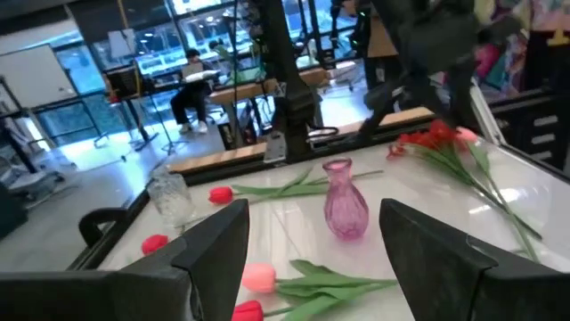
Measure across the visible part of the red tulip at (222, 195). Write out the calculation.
Real span ≈ 4.5 cm
Opposite edges: (209, 195), (232, 195)
Span in the image = 232 − 209 = 23 px
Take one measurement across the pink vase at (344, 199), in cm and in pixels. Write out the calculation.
Real span ≈ 4.9 cm
Opposite edges: (326, 202), (363, 197)
Span in the image = √((363 − 326)² + (202 − 197)²) = 37 px
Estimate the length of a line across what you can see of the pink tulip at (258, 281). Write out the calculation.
Real span ≈ 3.2 cm
Opposite edges: (257, 292), (260, 263)
Span in the image = √((260 − 257)² + (292 − 263)²) = 29 px
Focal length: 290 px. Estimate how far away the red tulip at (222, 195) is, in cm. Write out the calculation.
Distance from the camera = focal length × real span / span in the image = 290 × 4.5 / 23 = 56.7 cm
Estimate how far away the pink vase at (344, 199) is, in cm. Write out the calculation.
Distance from the camera = focal length × real span / span in the image = 290 × 4.9 / 37 = 38.4 cm
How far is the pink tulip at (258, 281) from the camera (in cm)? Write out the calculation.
Distance from the camera = focal length × real span / span in the image = 290 × 3.2 / 29 = 32.0 cm
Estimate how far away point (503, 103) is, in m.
0.634
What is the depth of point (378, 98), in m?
0.353
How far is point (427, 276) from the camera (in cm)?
7.5
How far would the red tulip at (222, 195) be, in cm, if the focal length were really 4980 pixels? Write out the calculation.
Distance from the camera = focal length × real span / span in the image = 4980 × 4.5 / 23 = 974.3 cm
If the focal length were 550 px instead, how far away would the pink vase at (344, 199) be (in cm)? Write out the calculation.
Distance from the camera = focal length × real span / span in the image = 550 × 4.9 / 37 = 72.8 cm
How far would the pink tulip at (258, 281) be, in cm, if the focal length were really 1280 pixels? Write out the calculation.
Distance from the camera = focal length × real span / span in the image = 1280 × 3.2 / 29 = 141.2 cm
